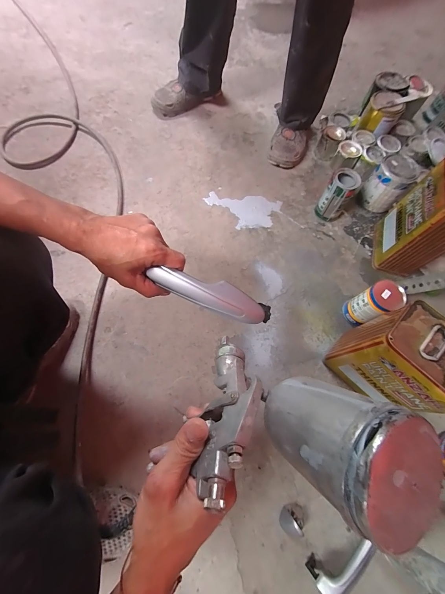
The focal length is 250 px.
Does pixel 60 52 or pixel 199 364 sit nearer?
pixel 199 364

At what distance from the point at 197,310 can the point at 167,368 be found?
15.8 centimetres

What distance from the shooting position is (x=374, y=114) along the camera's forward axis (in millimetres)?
788

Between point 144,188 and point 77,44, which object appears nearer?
point 144,188

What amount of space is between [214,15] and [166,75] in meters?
0.396

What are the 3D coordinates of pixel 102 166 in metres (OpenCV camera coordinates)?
(-0.374, -0.407, 0.792)

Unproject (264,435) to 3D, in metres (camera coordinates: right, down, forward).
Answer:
(0.093, 0.308, 0.568)

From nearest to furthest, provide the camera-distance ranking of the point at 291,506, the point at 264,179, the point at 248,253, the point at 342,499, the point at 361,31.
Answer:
the point at 342,499 → the point at 291,506 → the point at 248,253 → the point at 264,179 → the point at 361,31

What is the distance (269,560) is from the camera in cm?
47.7

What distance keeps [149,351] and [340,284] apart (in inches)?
20.90

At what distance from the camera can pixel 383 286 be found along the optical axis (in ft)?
1.827

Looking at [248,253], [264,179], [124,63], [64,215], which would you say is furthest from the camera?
[124,63]

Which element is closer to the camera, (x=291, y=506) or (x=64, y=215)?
(x=64, y=215)

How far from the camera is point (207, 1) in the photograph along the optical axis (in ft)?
2.034

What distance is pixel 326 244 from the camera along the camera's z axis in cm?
74.3

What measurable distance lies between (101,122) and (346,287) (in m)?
0.962

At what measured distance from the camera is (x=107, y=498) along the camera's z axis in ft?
1.530

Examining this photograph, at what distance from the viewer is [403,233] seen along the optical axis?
2.028 feet

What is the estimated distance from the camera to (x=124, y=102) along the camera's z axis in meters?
0.902

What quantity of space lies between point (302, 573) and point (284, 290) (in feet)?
1.879

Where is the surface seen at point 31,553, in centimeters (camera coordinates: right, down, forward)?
(-13.1, 17.5, 17.4)

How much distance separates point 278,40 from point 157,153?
0.814 meters

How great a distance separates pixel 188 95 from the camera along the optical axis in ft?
2.801
